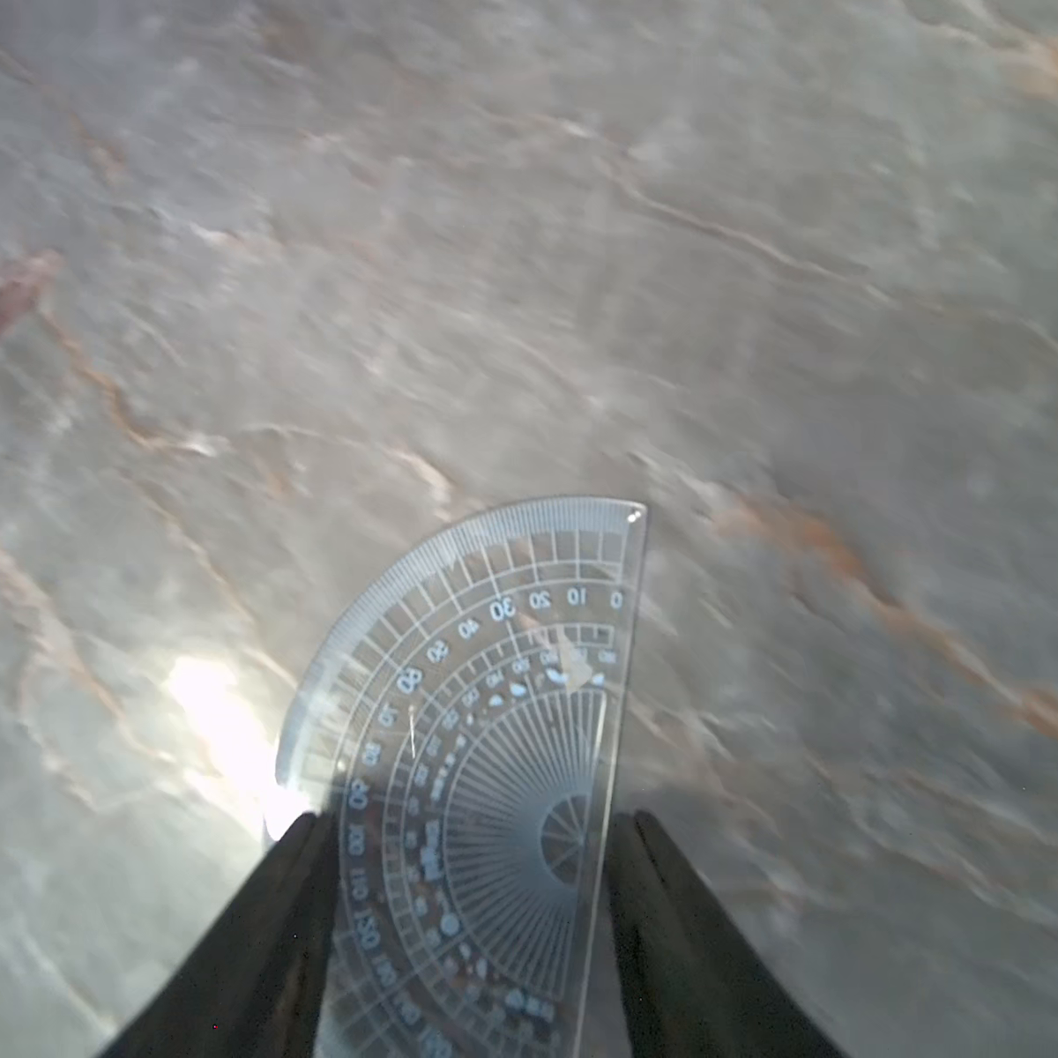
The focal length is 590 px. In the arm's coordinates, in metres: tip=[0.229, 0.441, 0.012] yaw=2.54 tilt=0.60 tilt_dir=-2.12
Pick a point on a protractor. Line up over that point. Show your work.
Protractor: at (450, 733)
Going straight down, the gripper lands at: (471, 850)
Error right in the picture ≈ -0.003 m
Error up in the picture ≈ 0.017 m
Picture right, in the arm's axes = (cos(yaw), sin(yaw)) = (cos(2.54), sin(2.54)) = (-0.824, 0.566)
Picture up, in the arm's axes = (-sin(yaw), cos(yaw)) = (-0.566, -0.824)
Move = error right * picture right + error up * picture up = -0.003 * (-0.824, 0.566) + 0.017 * (-0.566, -0.824) = (-0.007, -0.016) m
Target = tip + move = (0.229, 0.441) + (-0.007, -0.016) = (0.222, 0.425) m
Length of the move = sqrt((-0.007)^2 + (-0.016)^2) = 0.017 m
Lined up before moving (within 0.02 m)? 0.017 < 0.02, so yes
